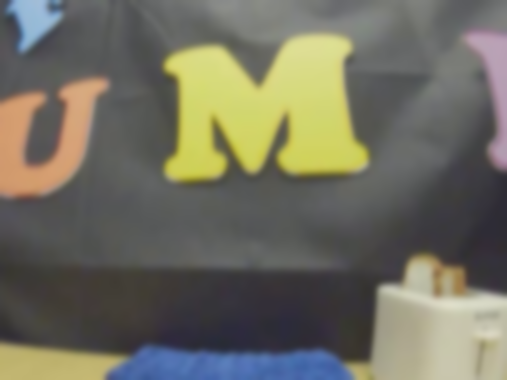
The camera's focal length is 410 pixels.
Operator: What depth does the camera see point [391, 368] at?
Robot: approx. 474 millimeters
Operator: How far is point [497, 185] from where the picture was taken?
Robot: approx. 601 millimeters
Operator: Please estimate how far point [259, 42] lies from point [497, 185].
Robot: approx. 545 millimeters
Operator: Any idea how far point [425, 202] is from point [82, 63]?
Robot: approx. 830 millimeters
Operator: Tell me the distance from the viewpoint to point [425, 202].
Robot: approx. 631 millimeters
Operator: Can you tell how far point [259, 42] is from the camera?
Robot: approx. 780 millimeters
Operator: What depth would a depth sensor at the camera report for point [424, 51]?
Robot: approx. 691 millimeters
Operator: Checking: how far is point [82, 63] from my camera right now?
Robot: approx. 878 millimeters
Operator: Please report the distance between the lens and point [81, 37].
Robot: approx. 905 millimeters
